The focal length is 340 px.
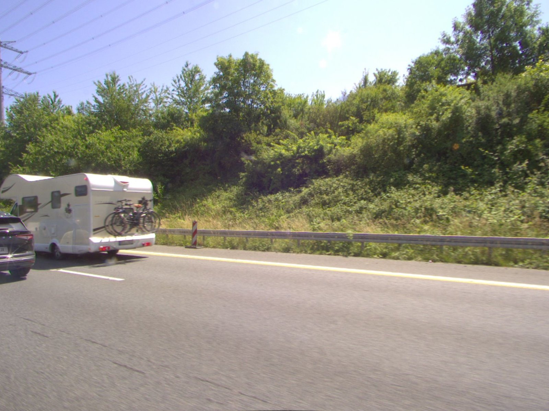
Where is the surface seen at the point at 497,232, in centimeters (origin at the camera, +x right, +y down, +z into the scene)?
(716, 83, 1069)

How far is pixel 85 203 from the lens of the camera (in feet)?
34.7

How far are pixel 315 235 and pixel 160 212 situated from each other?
5834 millimetres

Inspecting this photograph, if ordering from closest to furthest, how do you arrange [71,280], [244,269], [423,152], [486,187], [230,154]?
[71,280], [244,269], [486,187], [423,152], [230,154]

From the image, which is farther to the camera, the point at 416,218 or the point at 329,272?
the point at 416,218

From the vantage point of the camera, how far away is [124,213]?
10133 mm

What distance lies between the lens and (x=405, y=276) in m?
7.99

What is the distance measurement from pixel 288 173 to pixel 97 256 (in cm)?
1130

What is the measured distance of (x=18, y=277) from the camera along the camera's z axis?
26.7 feet

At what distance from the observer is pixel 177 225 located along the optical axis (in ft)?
68.6

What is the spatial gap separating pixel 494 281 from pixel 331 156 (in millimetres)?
12872

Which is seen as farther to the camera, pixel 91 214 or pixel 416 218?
pixel 416 218

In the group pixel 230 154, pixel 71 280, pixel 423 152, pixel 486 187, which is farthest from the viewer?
pixel 230 154

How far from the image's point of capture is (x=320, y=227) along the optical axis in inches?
602

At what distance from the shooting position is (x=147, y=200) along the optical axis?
454 inches

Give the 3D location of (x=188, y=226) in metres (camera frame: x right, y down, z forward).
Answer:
(-4.61, 1.11, 18.17)

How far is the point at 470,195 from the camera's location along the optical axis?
13.7 meters

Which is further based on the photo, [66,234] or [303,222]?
[303,222]

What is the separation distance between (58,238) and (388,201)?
43.2ft

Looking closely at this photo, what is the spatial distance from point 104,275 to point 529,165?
16.2 m

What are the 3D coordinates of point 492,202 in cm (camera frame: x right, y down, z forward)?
(850, -10, 1299)

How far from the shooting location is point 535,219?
11.2 meters

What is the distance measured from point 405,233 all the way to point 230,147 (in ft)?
57.2
